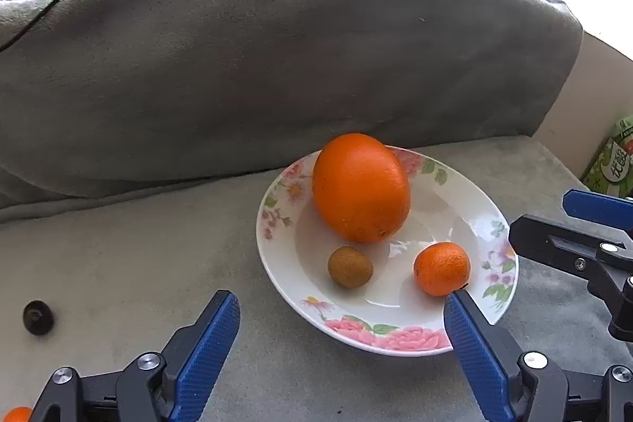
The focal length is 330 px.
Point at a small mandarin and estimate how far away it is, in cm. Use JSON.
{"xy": [442, 269], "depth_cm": 18.9}
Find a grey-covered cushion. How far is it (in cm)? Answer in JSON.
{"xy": [295, 413], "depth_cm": 14.9}
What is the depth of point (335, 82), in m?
0.249
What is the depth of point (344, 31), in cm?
21.7
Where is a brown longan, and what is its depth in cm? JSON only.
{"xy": [350, 267], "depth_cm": 19.0}
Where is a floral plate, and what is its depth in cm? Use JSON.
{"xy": [381, 341], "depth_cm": 15.8}
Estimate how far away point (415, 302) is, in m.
0.201
